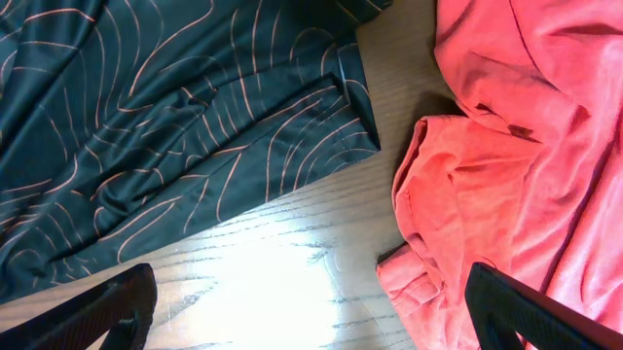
Forward gap along the tool axis between gripper tips and the black garment at 185,105? Measure in cm. A rough figure will do. Digits only.
16
Looking down the gripper's axis, how far ahead of the tips is the red garment at 507,193? Measure in cm. A rough figure will do. Digits only.
14
What's the sideways correction so the jaws line up with the black garment at 185,105? Measure in cm. A rough figure will do. Digits only. Use signs: + is left.
9
If you want to line up with the red garment at 507,193, is it a left or a right move?
right
up or down, gripper frame, gripper line to the black garment at 185,105, how far
Measure in cm. A rough figure will do. Digits only. Count down as positive.
-2
